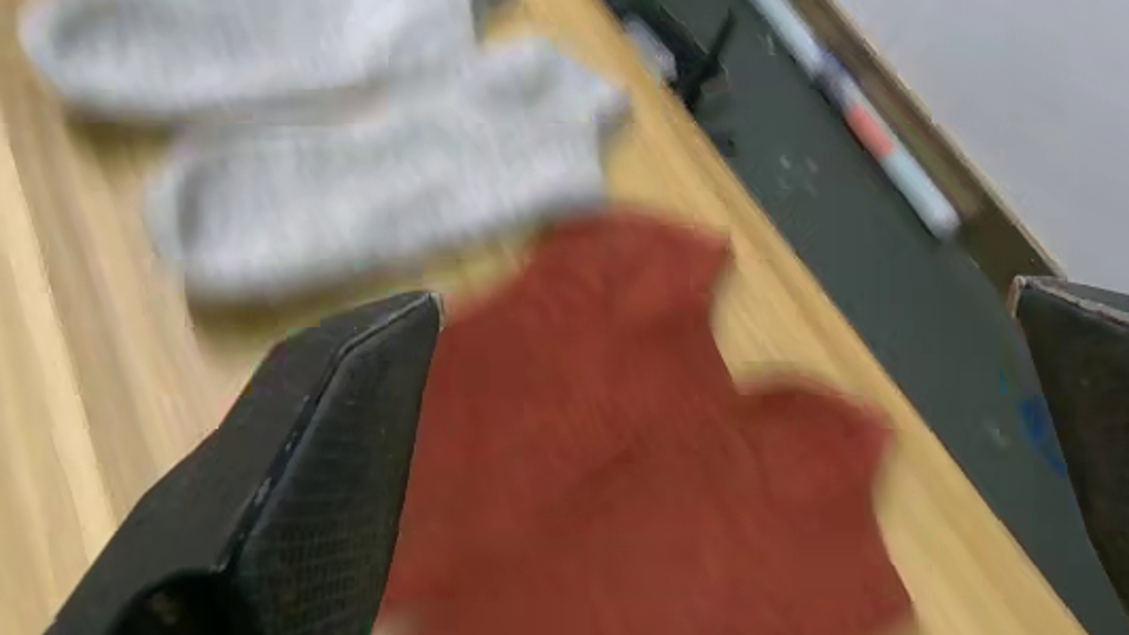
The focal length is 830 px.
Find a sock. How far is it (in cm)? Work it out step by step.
Pixel: (139, 43)
Opposite edges: (30, 56), (494, 1)
Span in the image = sqrt((494 - 30)**2 + (56 - 1)**2) = 467 px
True span ~ 18.4 cm
Distance from the camera = focal length * true span / span in the image = 830 * 18.4 / 467 = 32.7 cm
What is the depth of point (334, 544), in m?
0.071
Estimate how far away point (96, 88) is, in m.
0.303
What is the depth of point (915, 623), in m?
0.256
